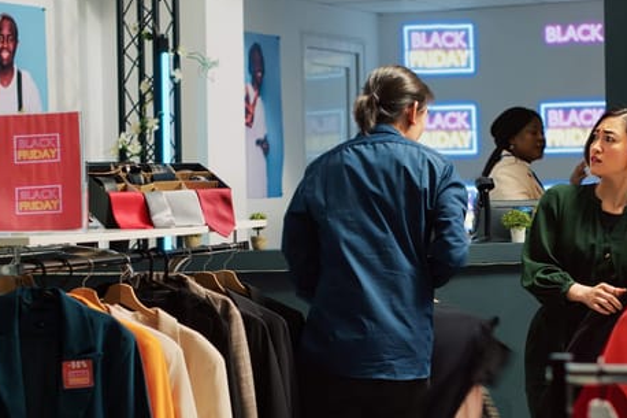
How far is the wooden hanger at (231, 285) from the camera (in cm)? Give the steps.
Endpoints: (213, 272), (249, 296)
Actual size ≈ 12.0 cm
Apparent size = sqrt((249 - 213)^2 + (296 - 272)^2) = 43 px
Focal length ≈ 1360 px
Distance from the camera = focal length * actual size / apparent size = 1360 * 12.0 / 43 = 379.5 cm
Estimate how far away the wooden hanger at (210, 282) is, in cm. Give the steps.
Endpoints: (190, 275), (226, 292)
Actual size ≈ 10.8 cm
Apparent size = sqrt((226 - 190)^2 + (292 - 275)^2) = 40 px
Distance from the camera = focal length * actual size / apparent size = 1360 * 10.8 / 40 = 367.2 cm
